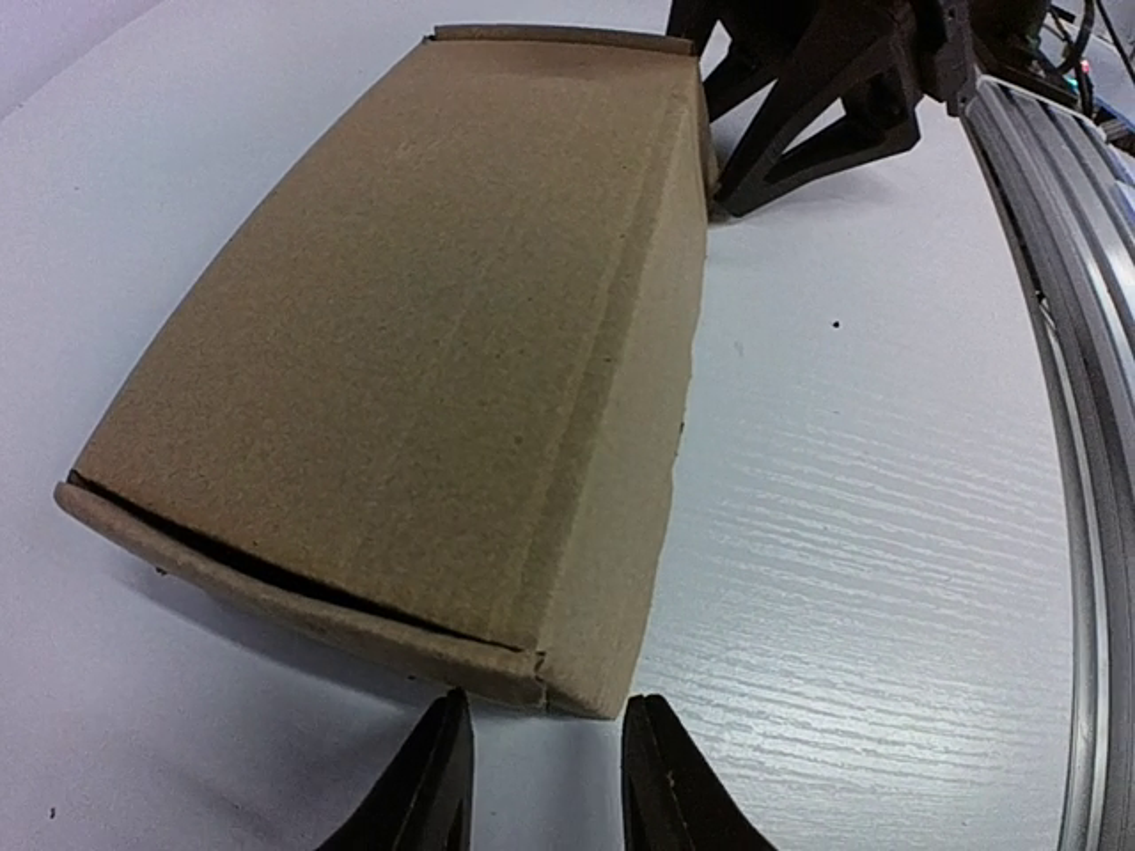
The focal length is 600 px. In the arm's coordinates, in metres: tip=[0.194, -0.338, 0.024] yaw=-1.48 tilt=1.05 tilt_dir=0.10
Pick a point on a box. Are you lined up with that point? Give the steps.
Box: at (396, 429)
Where the gripper would land if lowered vertically: (548, 726)
Offset right in the image ≈ -0.023 m
Offset up in the image ≈ 0.041 m
Image right, in the arm's axes = (cos(yaw), sin(yaw)) = (cos(-1.48), sin(-1.48)) = (0.091, -0.996)
Image up, in the arm's axes = (-sin(yaw), cos(yaw)) = (0.996, 0.091)
Move = offset right × image right + offset up × image up = -0.023 × (0.091, -0.996) + 0.041 × (0.996, 0.091) = (0.039, 0.027) m
Target = tip + move = (0.194, -0.338) + (0.039, 0.027) = (0.233, -0.311) m
Distance to move = √(0.039² + 0.027²) = 0.047 m
Lined up (within 0.02 m)? 0.047 ≥ 0.02, so no
